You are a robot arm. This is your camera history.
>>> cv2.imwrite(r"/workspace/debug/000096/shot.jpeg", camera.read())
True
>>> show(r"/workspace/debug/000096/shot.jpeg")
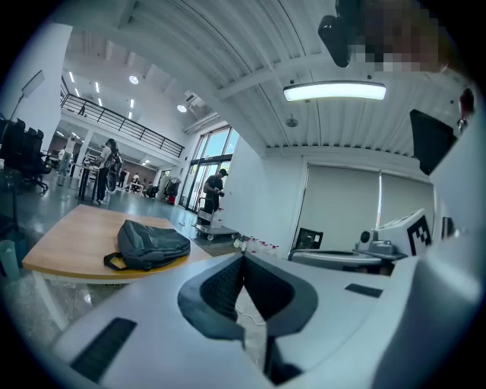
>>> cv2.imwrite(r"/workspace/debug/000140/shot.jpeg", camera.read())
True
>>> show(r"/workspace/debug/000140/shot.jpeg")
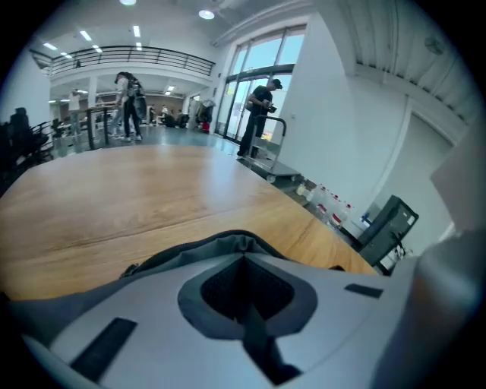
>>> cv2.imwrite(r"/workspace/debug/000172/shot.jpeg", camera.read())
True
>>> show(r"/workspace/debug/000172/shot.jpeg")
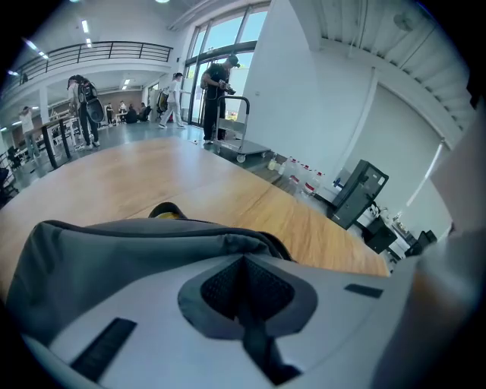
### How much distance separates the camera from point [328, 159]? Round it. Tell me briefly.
Looks like 1.7 m.

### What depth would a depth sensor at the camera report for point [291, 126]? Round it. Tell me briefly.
The depth is 1.8 m.

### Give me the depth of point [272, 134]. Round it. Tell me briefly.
About 2.1 m from the camera.

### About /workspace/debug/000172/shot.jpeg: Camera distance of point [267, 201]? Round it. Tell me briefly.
Roughly 0.3 m from the viewpoint.

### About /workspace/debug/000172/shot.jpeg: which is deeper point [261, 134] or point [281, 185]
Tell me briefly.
Point [261, 134] is more distant.

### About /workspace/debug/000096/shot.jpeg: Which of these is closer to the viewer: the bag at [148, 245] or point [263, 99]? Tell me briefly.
The bag at [148, 245], it seems.

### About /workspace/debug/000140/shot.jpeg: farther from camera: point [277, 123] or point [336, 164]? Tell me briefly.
Point [277, 123] lies farther out.

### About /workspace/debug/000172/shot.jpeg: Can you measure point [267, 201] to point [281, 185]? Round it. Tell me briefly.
My estimate is 1.6 m.

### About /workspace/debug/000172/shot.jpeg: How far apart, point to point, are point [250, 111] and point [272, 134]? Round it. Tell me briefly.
Roughly 0.7 m.

